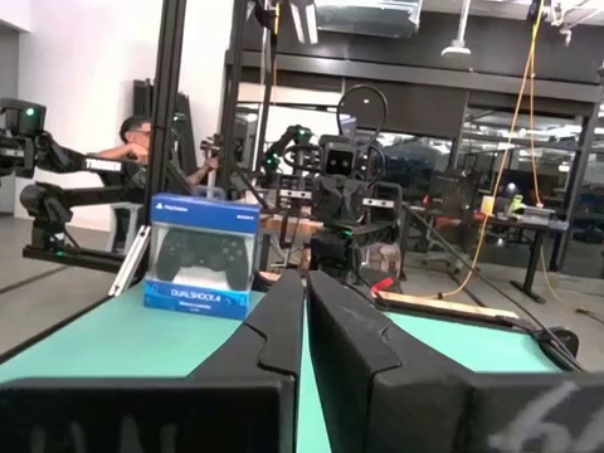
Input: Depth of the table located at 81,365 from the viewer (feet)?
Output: The table located at 81,365 sits about 1.5 feet away.
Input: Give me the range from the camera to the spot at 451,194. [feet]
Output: Approximately 13.4 feet.
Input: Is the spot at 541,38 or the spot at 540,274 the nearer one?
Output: That's the spot at 541,38.
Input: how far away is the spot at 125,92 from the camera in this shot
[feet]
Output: The depth is 14.1 feet.
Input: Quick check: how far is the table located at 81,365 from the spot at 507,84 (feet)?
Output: Close to 14.4 feet.
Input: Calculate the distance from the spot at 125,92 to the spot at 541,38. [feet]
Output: Close to 13.6 feet.
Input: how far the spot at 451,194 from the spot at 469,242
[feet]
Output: Estimated: 1.8 feet.
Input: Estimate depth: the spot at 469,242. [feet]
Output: Its depth is about 13.8 feet.
